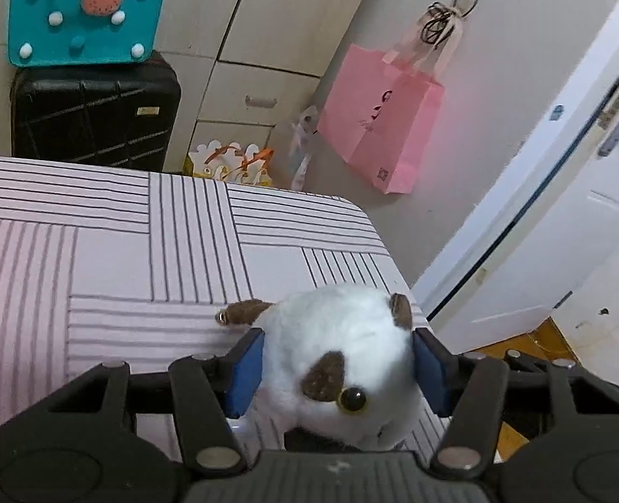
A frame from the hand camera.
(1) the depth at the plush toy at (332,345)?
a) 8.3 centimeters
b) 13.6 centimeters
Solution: b
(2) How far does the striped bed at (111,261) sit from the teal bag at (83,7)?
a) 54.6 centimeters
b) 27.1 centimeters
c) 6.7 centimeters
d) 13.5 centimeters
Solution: a
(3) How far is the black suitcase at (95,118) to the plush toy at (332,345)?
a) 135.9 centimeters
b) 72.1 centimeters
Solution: b
